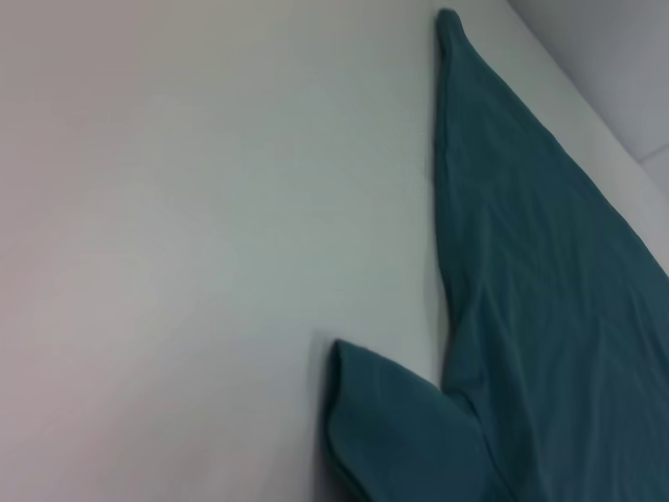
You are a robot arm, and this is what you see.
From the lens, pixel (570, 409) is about 37 cm away.
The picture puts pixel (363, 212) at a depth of 31 cm.
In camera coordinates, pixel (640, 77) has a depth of 87 cm.
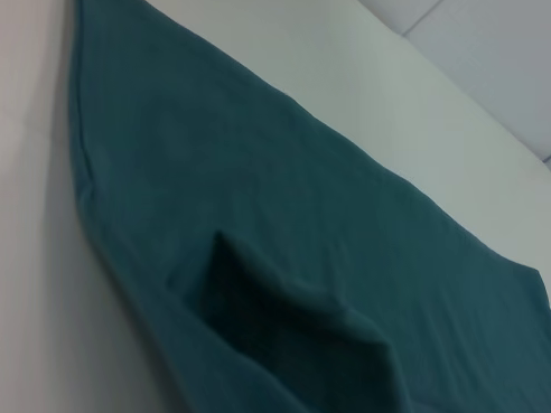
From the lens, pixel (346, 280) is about 42 cm away.
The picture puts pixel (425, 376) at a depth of 42 cm.
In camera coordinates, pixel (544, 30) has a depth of 93 cm.
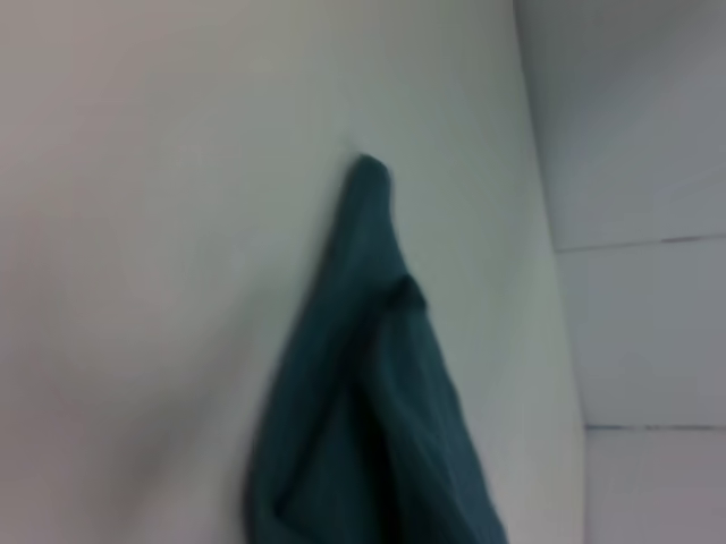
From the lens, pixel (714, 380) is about 105 cm away.
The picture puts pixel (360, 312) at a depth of 29 cm.
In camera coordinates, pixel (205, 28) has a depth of 21 cm.
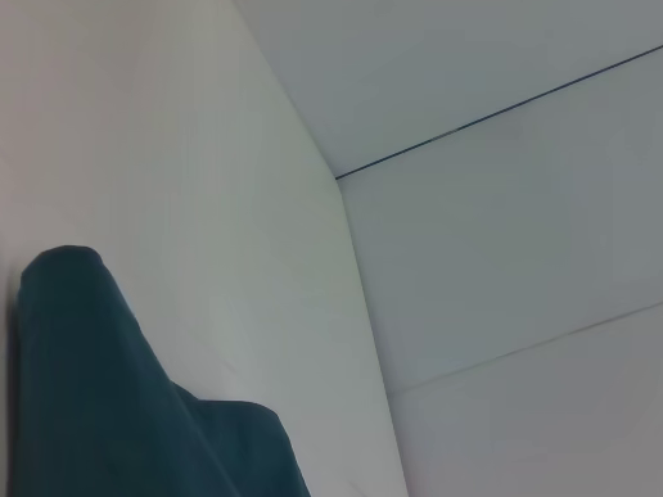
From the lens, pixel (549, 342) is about 93 cm away.
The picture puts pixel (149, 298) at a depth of 44 cm.
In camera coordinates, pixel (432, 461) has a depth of 92 cm.
